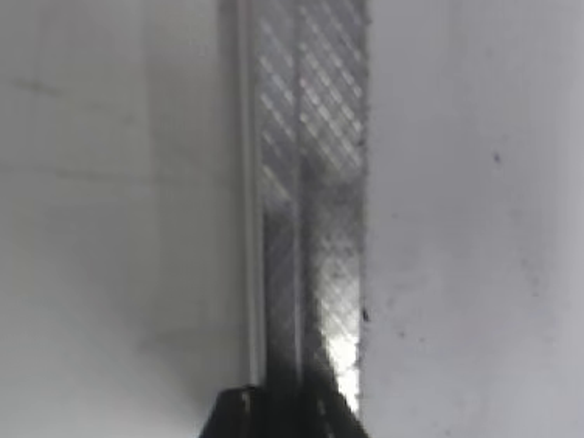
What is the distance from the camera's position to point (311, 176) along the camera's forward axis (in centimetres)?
11.0

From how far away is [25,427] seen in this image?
0.383 ft

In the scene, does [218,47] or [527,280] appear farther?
[527,280]

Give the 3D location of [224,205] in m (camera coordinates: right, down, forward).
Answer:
(-0.010, -0.002, 0.112)

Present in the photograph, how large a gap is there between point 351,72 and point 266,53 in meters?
0.013

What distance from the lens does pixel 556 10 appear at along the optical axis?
0.380 feet

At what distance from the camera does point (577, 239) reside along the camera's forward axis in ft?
0.418

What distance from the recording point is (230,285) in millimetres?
117

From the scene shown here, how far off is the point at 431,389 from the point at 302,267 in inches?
1.40

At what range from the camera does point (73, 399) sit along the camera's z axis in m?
0.117

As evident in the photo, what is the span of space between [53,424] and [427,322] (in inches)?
2.45

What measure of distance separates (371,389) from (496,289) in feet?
0.086

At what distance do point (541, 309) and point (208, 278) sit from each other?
56mm

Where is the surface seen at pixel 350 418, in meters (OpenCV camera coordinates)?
(0.008, 0.028, 0.108)

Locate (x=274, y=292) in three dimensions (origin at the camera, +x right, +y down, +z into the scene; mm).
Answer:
(-3, 11, 111)

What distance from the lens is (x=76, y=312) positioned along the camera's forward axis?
0.114 m

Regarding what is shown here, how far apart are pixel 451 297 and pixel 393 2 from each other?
1.87 inches

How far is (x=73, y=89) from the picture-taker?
0.105 metres

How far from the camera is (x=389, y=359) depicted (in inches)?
4.97

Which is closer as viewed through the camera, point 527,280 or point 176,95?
point 176,95
